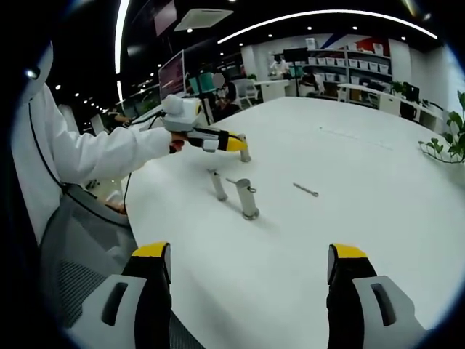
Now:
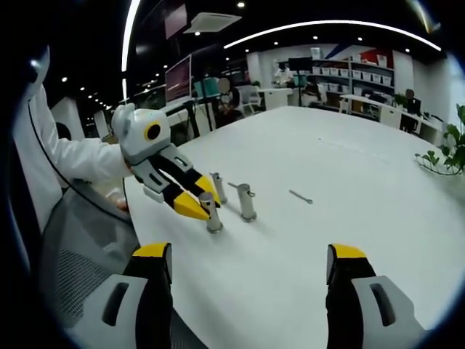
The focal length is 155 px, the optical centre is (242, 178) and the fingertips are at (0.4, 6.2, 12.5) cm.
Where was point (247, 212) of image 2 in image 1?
[248, 209]
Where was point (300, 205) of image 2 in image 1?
[305, 199]
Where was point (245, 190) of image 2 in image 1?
[245, 186]
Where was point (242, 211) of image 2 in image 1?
[243, 208]
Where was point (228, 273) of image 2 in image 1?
[229, 272]
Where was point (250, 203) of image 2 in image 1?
[251, 200]
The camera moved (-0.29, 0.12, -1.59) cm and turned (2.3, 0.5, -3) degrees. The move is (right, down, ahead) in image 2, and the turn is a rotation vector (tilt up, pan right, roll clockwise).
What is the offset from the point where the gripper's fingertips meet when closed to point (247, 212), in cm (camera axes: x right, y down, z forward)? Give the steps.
Same point in image 1: (248, 209)
Lens distortion: small
Without the rotation = (248, 209) rotated by (-2.3, -0.5, 3) degrees = (245, 216)
Parallax in y = 216 - 212 = 4 px, too small to triangulate
Depth by eye: about 24.0 cm
Right of the camera = (x - centre x) * depth / focal length = (247 - 242) * 24.0 / 155 = 0.8 cm
Down from the camera = (y - centre y) * depth / focal length = (212 - 178) * 24.0 / 155 = 5.3 cm
Offset = (right, down, depth) - fingertips = (0.8, 5.3, 24.0) - (0.4, 6.2, 12.5) = (0.4, -0.9, 11.5) cm
Would the fingertips close on that exact spot? no
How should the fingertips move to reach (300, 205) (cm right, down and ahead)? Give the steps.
Same point in image 1: (305, 199)
Lens distortion: small
Without the rotation = (305, 199) rotated by (-2.3, -0.5, 3) degrees = (302, 209)
Parallax in y = 209 - 205 = 4 px, too small to triangulate
Depth by eye: about 25.7 cm
Right of the camera: about 10.4 cm
Down from the camera: about 4.8 cm
Offset = (right, down, depth) - fingertips = (10.4, 4.8, 25.7) - (0.4, 6.2, 12.5) = (10.0, -1.4, 13.2) cm
Would the fingertips close on that exact spot? no
